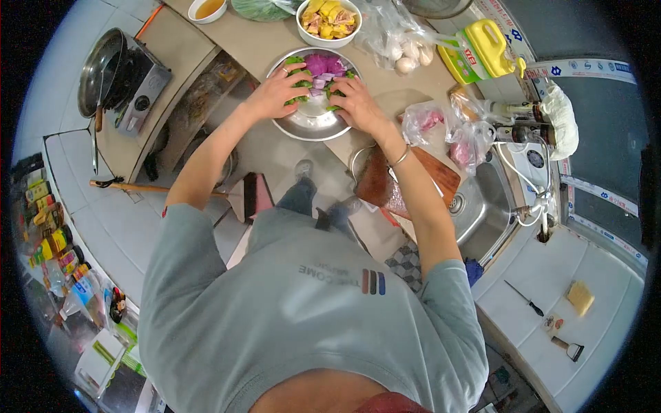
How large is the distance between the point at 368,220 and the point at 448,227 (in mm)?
1132

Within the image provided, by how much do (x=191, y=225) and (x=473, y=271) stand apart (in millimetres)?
944

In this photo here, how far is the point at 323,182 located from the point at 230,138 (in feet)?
3.230

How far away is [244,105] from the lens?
1.188 ft

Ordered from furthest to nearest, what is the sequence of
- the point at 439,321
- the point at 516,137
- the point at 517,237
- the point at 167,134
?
the point at 167,134 → the point at 517,237 → the point at 516,137 → the point at 439,321

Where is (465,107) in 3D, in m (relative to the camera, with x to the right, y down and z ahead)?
(0.375, -0.257, 0.475)

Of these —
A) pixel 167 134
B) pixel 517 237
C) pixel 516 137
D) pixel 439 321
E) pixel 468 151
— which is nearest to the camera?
pixel 439 321

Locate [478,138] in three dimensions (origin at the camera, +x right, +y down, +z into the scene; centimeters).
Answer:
(44.3, -18.4, 51.7)

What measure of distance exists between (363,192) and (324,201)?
0.831m

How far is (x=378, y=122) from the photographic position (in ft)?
1.297

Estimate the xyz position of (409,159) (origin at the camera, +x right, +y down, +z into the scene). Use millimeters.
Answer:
(140, -71, 369)

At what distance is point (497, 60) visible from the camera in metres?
0.291

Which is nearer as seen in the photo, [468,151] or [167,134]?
[468,151]

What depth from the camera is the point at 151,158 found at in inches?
29.61

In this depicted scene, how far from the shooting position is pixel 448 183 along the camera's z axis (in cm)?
52.3

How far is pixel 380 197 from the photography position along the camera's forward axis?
53.5cm

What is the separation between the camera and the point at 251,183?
4.144 feet

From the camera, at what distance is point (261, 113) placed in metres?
0.376

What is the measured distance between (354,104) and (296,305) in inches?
14.38

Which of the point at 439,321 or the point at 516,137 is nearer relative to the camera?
the point at 439,321

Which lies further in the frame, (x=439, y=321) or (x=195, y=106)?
(x=195, y=106)

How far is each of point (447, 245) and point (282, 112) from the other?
408 millimetres

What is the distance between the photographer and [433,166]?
1.693ft
